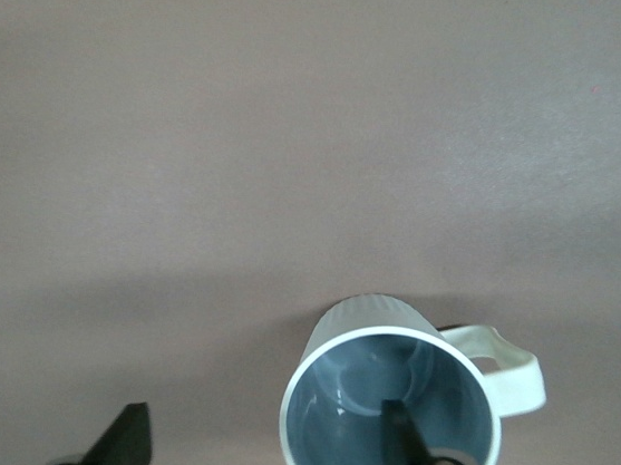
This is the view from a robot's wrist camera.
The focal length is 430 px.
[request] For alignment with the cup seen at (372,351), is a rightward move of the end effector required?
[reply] yes
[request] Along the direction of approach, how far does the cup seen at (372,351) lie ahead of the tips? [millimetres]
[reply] 79 mm
